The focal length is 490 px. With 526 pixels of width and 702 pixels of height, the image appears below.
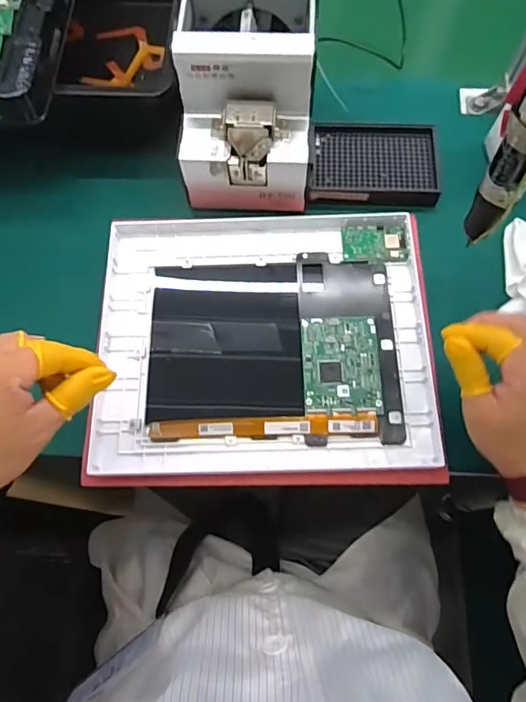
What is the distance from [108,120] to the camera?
2.415ft

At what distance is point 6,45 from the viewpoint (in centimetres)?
49.9

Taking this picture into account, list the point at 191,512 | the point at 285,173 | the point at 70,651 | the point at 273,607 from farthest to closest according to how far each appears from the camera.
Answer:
1. the point at 70,651
2. the point at 191,512
3. the point at 285,173
4. the point at 273,607

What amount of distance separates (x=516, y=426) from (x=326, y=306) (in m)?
0.200

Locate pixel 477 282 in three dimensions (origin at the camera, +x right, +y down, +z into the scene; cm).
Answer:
(22.4, -7.2, 51.4)

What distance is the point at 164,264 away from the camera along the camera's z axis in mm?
499

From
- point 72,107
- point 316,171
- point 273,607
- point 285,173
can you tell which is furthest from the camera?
point 72,107

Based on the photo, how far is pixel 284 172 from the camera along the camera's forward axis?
469 millimetres

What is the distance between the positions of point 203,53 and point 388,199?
8.91 inches

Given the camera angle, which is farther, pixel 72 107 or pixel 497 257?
pixel 72 107

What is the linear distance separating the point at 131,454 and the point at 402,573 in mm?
325

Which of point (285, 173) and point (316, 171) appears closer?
point (285, 173)

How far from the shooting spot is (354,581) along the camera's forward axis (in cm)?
51.8

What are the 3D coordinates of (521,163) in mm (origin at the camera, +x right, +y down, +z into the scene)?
(180, -130, 341)

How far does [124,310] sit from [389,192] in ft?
0.977

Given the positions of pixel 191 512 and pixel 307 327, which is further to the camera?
pixel 191 512

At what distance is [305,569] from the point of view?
1.779ft

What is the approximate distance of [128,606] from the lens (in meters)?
0.567

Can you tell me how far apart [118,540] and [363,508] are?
32.3 cm

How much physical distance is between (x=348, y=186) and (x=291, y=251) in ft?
0.327

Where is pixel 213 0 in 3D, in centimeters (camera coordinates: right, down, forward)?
(-4.6, -32.8, 46.0)

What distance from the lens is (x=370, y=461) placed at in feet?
1.420

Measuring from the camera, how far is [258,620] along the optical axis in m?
0.398
